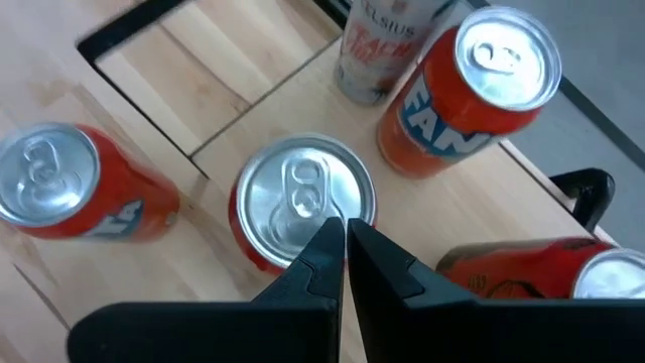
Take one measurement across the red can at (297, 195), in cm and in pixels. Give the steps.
True size ~ 5.6 cm
Edges: (234, 231), (359, 161)
Apparent size = sqrt((359 - 234)**2 + (231 - 161)**2) = 143 px
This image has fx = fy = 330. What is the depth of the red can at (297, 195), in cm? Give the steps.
Distance = focal length * true size / apparent size = 330 * 5.6 / 143 = 12.9 cm
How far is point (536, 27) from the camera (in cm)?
16.0
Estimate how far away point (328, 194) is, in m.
0.127
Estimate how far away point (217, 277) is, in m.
0.275
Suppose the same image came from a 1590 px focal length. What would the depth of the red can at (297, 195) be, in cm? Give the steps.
Distance = focal length * true size / apparent size = 1590 * 5.6 / 143 = 62.3 cm
